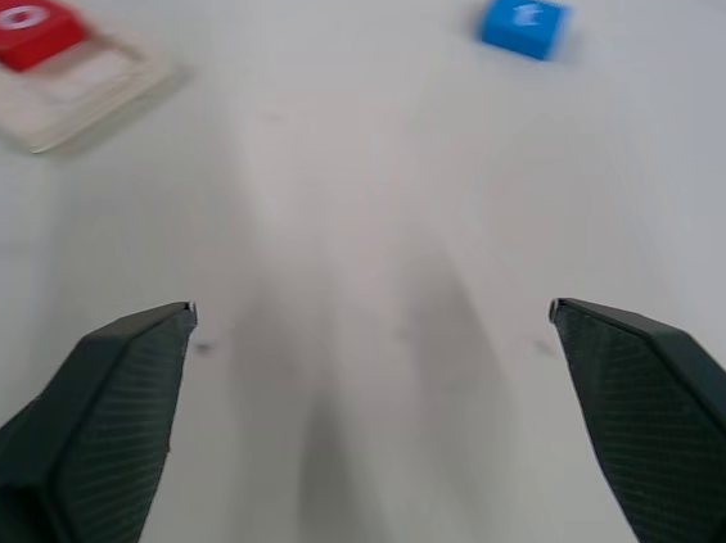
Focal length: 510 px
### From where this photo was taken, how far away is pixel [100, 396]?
0.062 m.

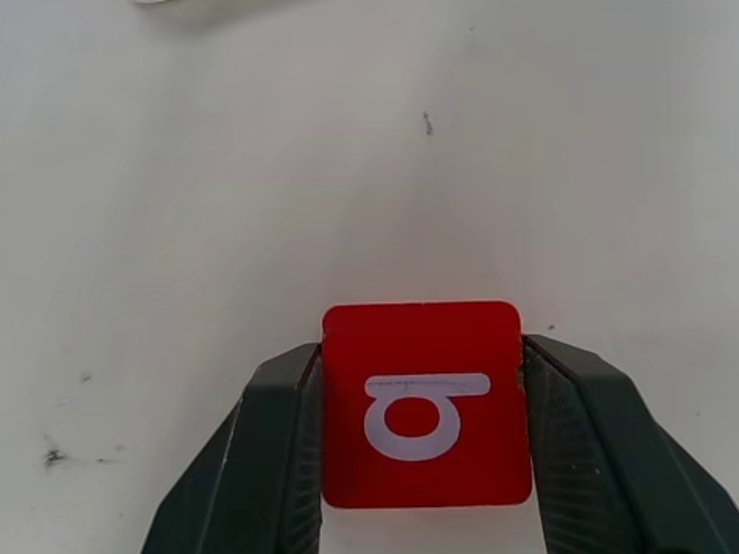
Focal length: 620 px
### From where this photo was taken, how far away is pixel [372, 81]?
0.113 m.

